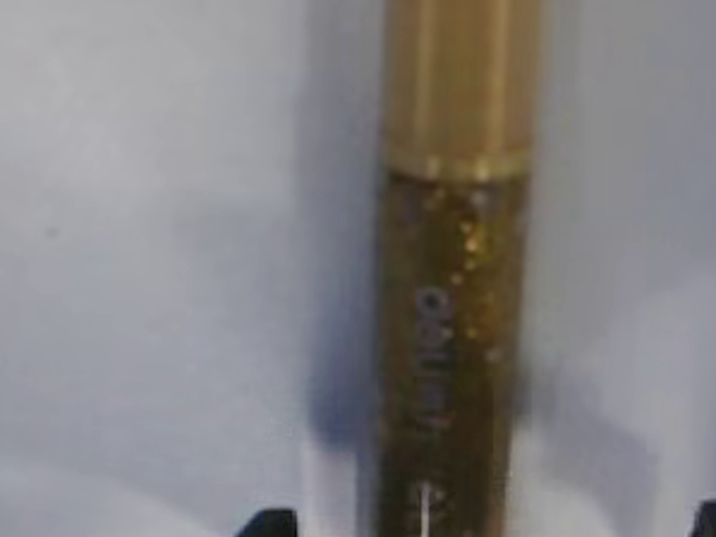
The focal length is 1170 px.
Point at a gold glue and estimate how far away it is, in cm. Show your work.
Pixel: (446, 363)
Edges: (379, 335), (518, 339)
Size in pixels = √((518 - 379)² + (339 - 335)²) = 139 px
Real size ≈ 1.3 cm
Depth = focal length × real size / size in pixels = 1170 × 1.3 / 139 = 10.9 cm
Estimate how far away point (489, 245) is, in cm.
10.6
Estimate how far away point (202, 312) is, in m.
0.123
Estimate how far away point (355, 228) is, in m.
0.117
